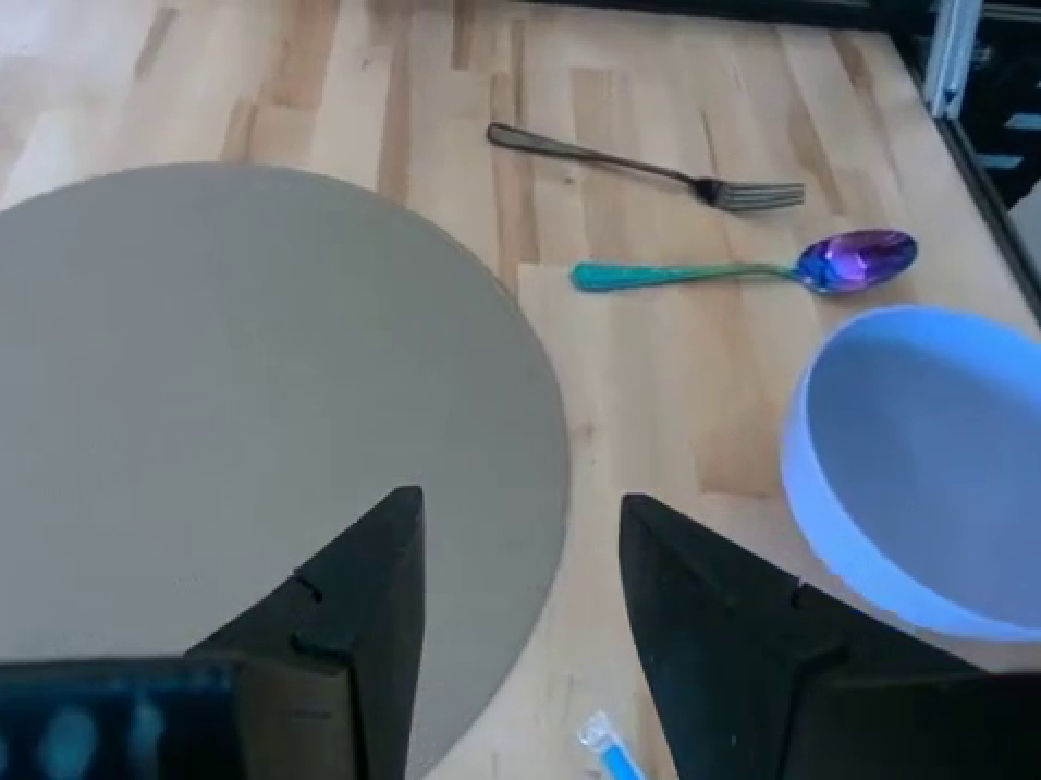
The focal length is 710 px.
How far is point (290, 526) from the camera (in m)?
0.322
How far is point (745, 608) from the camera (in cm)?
6.9
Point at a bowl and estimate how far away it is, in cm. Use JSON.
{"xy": [972, 476], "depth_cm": 34.7}
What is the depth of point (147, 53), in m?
0.489
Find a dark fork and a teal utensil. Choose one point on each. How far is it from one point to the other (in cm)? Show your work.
Dark fork: pixel (739, 197), depth ~ 45.7 cm
Teal utensil: pixel (856, 260), depth ~ 40.9 cm
Gap across the image ~ 7.1 cm
Depth gap = 45.7 - 40.9 = 4.8 cm
Total distance = sqrt(gap across the image**2 + depth gap**2) = sqrt(7.1**2 + 4.8**2) = 8.6 cm
